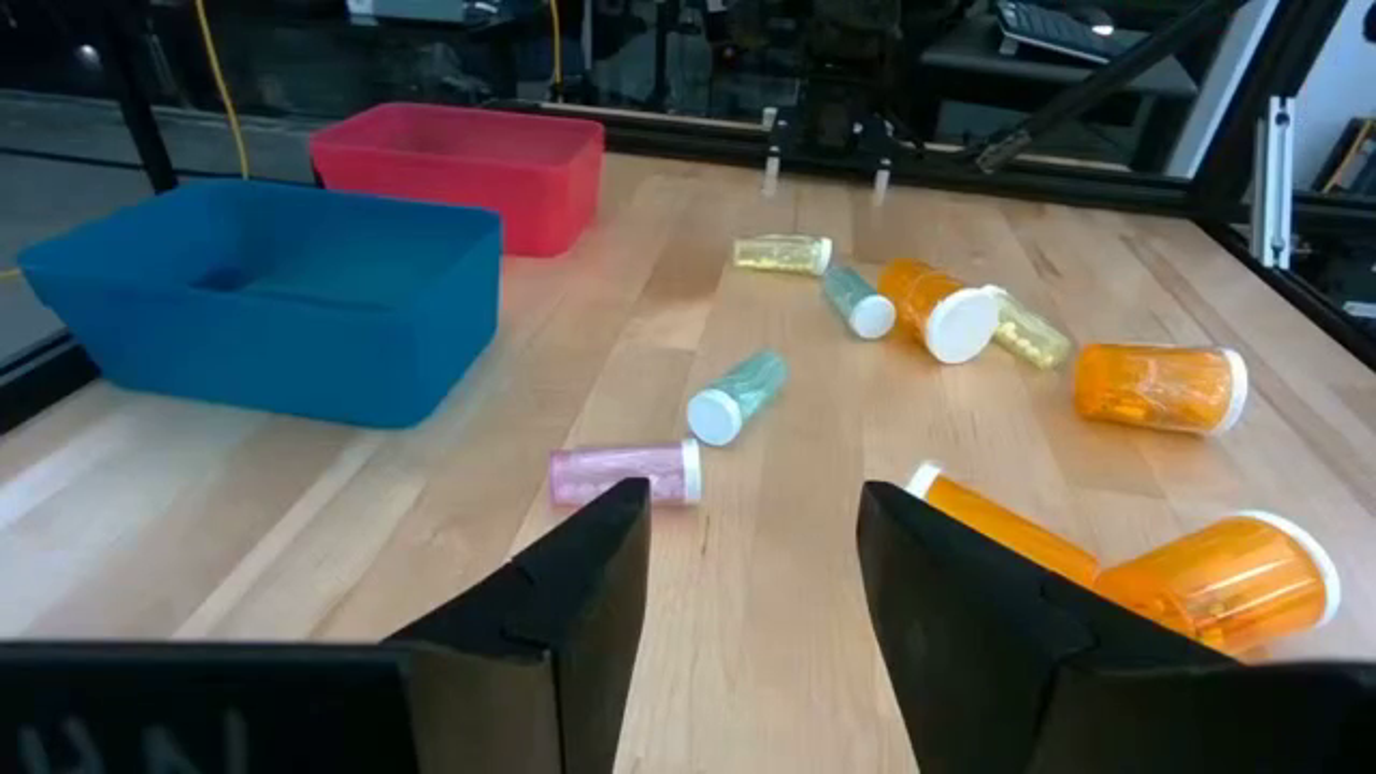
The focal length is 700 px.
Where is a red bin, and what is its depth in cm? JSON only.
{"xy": [508, 170], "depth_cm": 46.2}
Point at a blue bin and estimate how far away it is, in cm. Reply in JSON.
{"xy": [375, 293], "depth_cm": 42.0}
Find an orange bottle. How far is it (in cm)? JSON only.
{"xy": [1054, 547], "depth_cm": 24.5}
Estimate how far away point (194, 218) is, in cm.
38.5
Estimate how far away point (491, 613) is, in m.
0.064
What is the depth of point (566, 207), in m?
0.487
